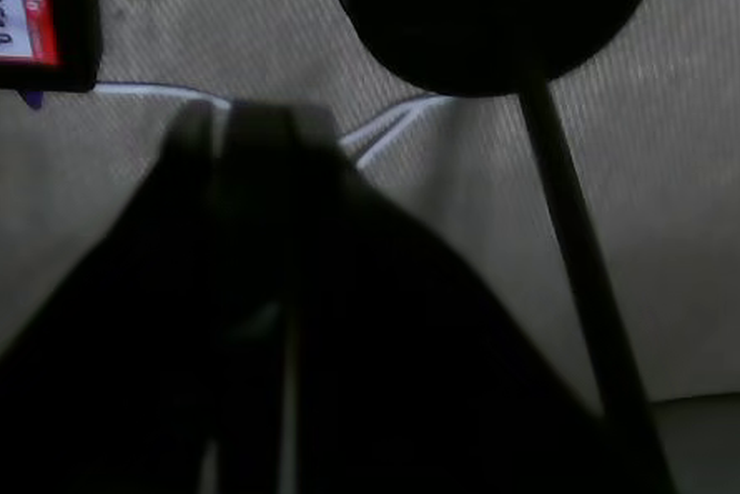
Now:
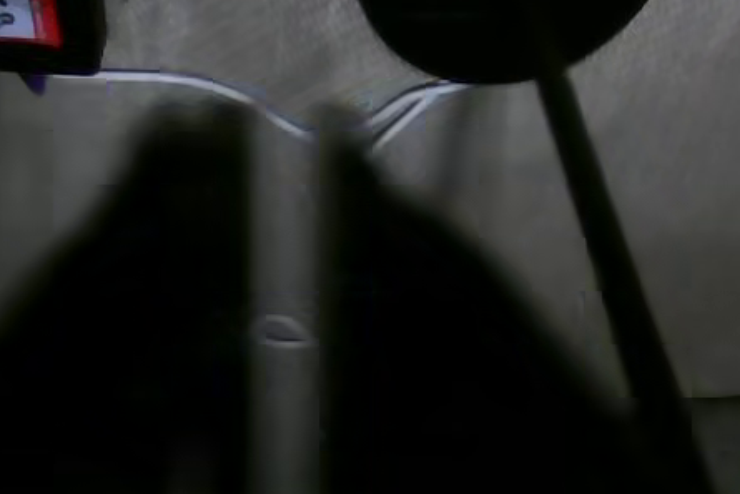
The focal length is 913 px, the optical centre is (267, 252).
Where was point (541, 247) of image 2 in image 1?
[525, 254]
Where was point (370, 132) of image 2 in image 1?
[360, 142]
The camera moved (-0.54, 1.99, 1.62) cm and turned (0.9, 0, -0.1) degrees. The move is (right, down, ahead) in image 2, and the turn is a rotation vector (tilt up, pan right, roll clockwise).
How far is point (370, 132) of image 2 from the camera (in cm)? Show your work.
In image 1: (360, 142)
Lens distortion: small
Corrected for the turn = (360, 142) rotated by (-0.9, 0, 0.1) degrees = (360, 157)
Shift in y = 157 - 132 = 25 px
Pixels from centre = 157 - 252 = -95 px
Depth = (focal length * move down - pixels from centre * move ahead) / shift = (913 * 1.99 - (-95) * 1.62) / 25 = (1816.87 - (-153.9)) / 25 = 1970.77 / 25 = 78.8 cm
